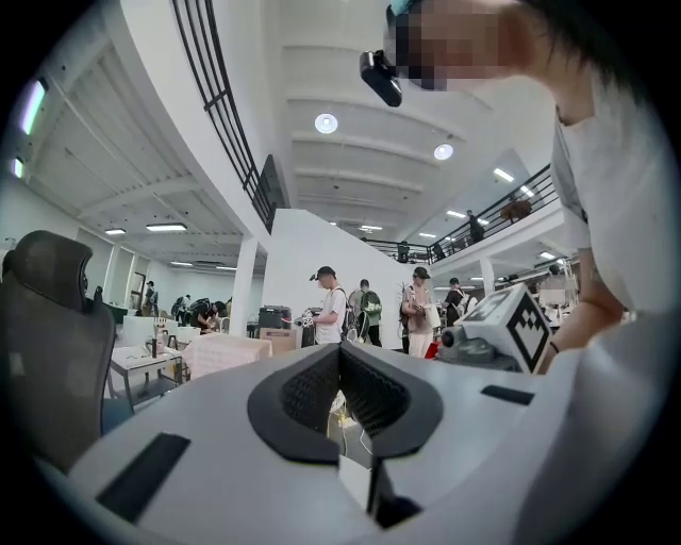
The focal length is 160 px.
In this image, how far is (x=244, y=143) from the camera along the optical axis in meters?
2.100

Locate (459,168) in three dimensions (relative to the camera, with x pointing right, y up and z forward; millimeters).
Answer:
(4170, 3515, 4240)

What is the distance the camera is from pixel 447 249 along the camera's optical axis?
18.052 ft

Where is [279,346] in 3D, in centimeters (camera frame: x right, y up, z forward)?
(-96.1, -123.9, 234.9)

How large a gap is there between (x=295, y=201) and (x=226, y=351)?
240.99 inches

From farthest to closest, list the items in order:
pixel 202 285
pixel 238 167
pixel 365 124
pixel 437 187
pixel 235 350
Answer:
pixel 437 187 → pixel 202 285 → pixel 365 124 → pixel 238 167 → pixel 235 350

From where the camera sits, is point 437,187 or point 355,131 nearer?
point 355,131

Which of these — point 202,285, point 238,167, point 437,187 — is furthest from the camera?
point 437,187

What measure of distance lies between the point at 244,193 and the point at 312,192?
14.353ft

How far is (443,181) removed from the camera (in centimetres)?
506.3

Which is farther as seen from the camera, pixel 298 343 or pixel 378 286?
pixel 378 286

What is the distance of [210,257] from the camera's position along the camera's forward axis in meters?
4.578

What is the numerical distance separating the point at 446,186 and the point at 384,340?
591.9 centimetres

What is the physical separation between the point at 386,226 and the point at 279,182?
572.0cm

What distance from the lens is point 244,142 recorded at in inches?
82.29

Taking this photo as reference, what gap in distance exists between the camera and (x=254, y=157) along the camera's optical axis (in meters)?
2.855

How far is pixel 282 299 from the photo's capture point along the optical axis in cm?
339.0

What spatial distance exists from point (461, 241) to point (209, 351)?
21.494 ft

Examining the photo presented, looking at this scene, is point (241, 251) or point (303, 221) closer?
point (241, 251)

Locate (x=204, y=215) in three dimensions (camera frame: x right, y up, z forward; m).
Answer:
(-2.553, 1.034, 2.441)

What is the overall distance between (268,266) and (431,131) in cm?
595.0

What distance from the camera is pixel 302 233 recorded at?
3925 mm

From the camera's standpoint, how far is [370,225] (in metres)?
7.975
